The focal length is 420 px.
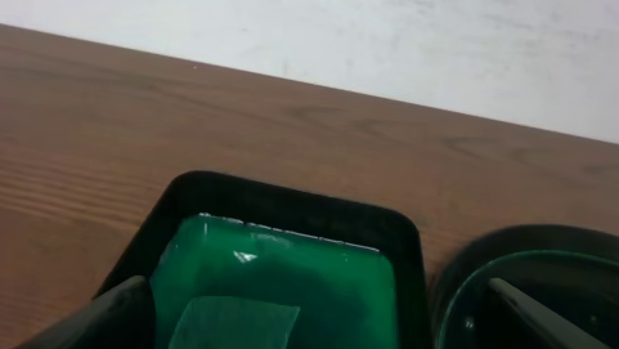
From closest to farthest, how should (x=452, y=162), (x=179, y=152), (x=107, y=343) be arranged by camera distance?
(x=107, y=343)
(x=179, y=152)
(x=452, y=162)

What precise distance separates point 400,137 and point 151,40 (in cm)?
38.7

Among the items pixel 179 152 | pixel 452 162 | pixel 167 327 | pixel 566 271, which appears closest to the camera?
pixel 167 327

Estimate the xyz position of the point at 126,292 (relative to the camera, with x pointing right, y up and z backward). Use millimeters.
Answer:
(-37, -24, -86)

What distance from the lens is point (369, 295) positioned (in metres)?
0.306

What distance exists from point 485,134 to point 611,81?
20.3 cm

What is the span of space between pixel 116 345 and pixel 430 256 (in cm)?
30.9

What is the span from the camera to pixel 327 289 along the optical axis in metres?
0.304

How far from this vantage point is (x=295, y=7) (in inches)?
22.11

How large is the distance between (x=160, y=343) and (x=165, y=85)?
0.369 meters

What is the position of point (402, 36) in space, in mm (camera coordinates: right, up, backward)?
(129, 192, -571)

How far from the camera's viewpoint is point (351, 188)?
416 millimetres

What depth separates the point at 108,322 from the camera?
0.078 m

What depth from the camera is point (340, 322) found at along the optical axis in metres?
0.283

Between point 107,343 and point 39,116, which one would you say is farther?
point 39,116

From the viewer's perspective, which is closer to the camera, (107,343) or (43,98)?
(107,343)

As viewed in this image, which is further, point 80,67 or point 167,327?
point 80,67

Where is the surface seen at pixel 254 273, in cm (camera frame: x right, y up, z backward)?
(-3.9, -7.1, -30.4)

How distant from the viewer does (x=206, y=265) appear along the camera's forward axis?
303 millimetres

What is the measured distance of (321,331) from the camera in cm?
27.5

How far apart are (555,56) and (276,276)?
0.508 meters

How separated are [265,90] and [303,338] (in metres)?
0.375

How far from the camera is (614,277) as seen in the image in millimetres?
362
